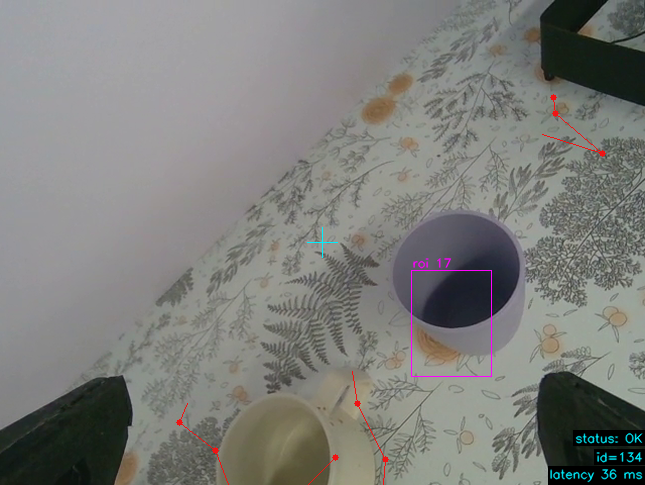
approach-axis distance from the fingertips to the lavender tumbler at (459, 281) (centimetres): 21.6
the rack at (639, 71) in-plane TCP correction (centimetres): 22.6 to the right and 5.1 up
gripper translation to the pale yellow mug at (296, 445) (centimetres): 2.5 to the left, 22.9 down and 17.9 forward
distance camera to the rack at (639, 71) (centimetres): 31.5
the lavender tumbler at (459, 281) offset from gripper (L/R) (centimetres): 9.9 to the right
